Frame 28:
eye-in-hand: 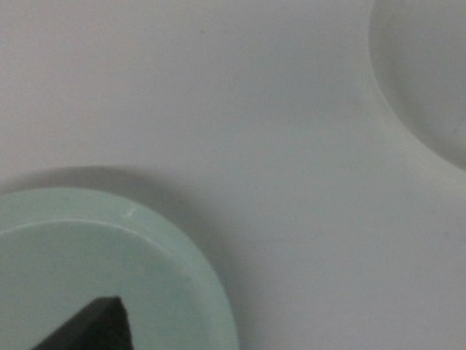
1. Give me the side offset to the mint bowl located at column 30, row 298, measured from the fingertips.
Estimate: 14.2 cm left.
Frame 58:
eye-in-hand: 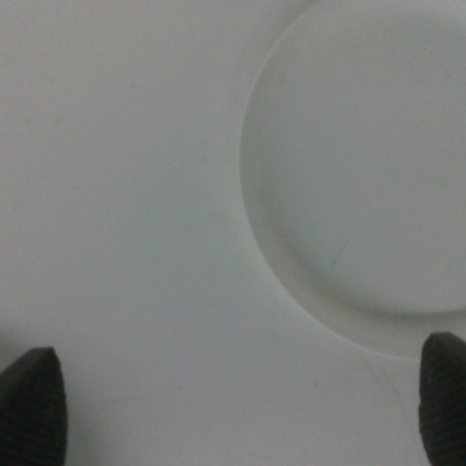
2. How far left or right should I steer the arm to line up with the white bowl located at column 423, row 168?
That's 9.4 cm right.
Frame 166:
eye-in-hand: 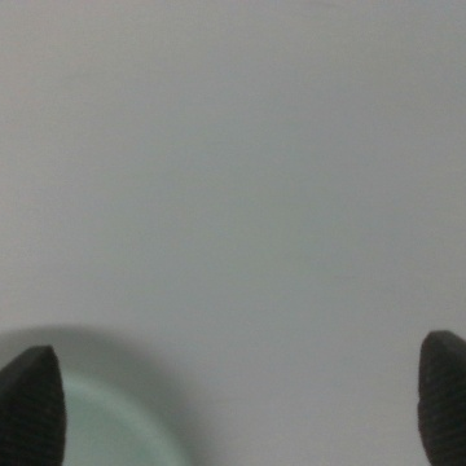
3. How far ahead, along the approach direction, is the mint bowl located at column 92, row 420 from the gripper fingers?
About 17.0 cm.
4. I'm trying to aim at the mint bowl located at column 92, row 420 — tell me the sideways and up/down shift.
Slide 7.9 cm left and 14.4 cm down.
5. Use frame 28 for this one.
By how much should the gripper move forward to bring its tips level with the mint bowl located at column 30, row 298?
Something like 17.3 cm.
